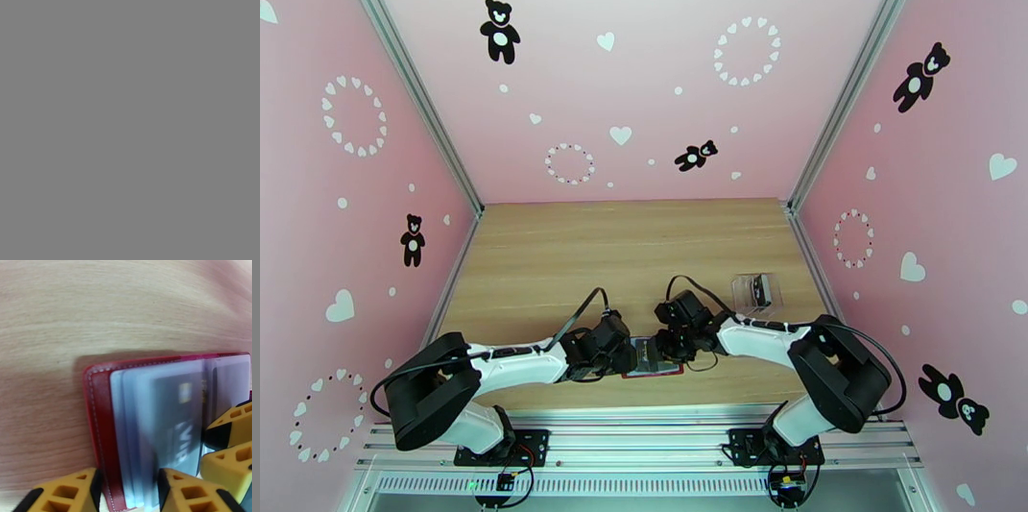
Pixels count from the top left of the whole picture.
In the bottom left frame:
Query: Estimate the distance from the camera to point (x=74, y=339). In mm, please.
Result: 79 mm.
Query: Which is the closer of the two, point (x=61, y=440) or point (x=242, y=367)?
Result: Point (x=61, y=440).
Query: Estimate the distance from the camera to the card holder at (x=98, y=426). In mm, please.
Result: 83 mm.
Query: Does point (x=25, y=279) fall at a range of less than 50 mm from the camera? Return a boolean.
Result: False
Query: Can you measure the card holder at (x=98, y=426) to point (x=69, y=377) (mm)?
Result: 27 mm.
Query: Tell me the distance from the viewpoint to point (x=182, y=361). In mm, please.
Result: 98 mm.
